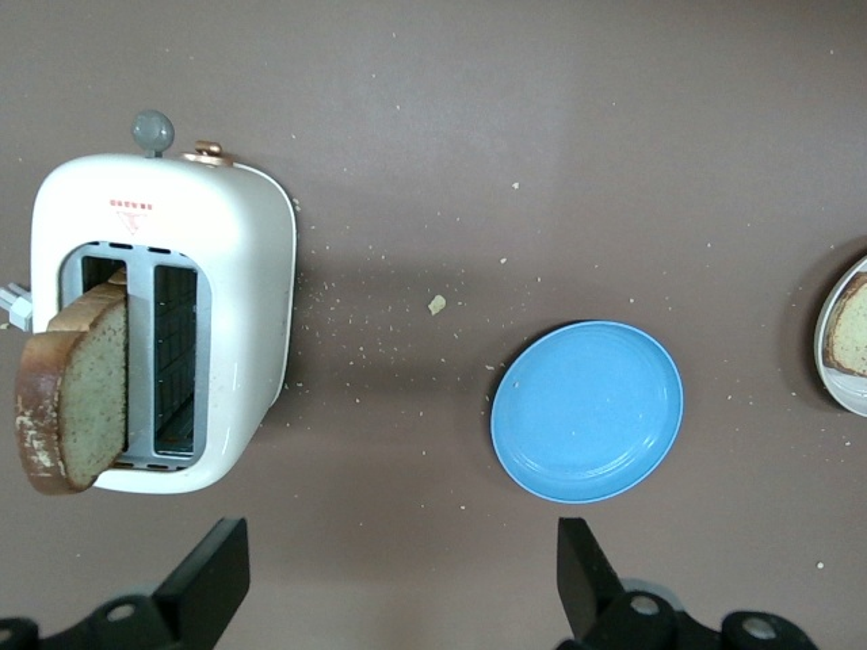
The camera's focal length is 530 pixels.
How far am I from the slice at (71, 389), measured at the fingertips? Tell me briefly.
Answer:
Close to 21.0 cm.
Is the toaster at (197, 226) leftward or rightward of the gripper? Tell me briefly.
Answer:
Left, as far as I can tell.
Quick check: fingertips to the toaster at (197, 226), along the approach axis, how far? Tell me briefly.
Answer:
15.5 cm or so.
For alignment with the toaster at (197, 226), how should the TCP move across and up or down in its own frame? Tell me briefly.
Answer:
It's 13.3 cm left and 11.1 cm up.
